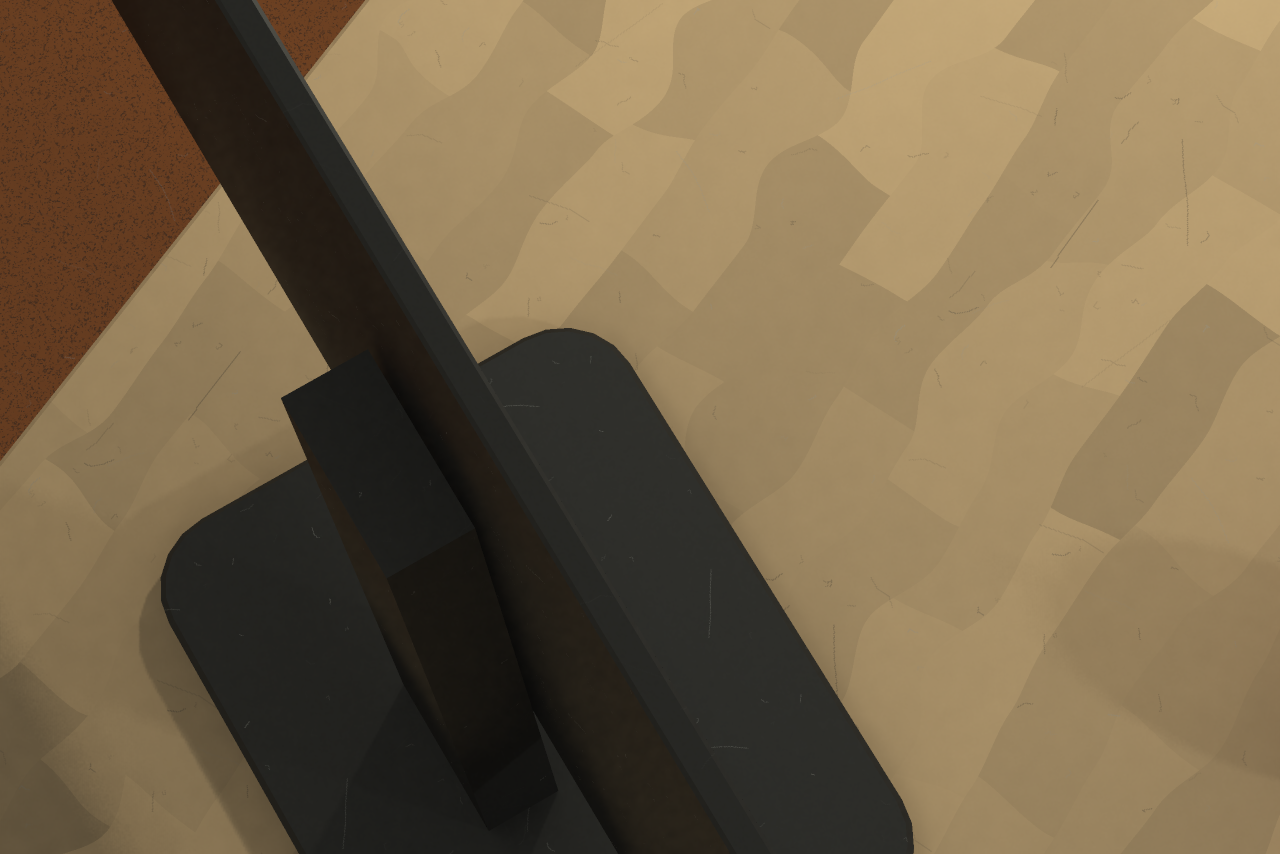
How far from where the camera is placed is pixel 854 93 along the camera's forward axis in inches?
50.96

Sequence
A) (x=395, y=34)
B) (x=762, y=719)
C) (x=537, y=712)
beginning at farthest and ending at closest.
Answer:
(x=395, y=34)
(x=762, y=719)
(x=537, y=712)

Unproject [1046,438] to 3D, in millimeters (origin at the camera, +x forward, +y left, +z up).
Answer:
(1251, -131, -4)

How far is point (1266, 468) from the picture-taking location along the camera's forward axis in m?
1.243

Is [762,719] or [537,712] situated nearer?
[537,712]

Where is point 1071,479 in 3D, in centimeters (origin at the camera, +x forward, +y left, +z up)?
(124.6, -13.8, -1.7)

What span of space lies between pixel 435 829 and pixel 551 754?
0.043 meters

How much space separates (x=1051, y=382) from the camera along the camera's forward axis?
4.124ft

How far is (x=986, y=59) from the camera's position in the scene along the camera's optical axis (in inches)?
51.01

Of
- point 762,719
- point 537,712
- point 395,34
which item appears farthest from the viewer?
point 395,34

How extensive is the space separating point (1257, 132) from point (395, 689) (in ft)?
1.109

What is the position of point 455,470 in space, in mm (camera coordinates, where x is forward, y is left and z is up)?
(939, 45, -11)

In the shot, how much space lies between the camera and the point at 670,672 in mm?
1222

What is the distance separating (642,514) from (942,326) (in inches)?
4.64

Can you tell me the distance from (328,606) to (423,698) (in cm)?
10.9

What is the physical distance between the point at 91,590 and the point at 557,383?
0.164 metres

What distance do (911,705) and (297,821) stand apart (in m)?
0.196

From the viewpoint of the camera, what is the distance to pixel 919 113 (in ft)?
4.234

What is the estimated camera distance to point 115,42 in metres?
2.261

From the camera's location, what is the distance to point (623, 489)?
1243mm

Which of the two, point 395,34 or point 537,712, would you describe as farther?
point 395,34

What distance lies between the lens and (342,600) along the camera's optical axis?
1.236 meters
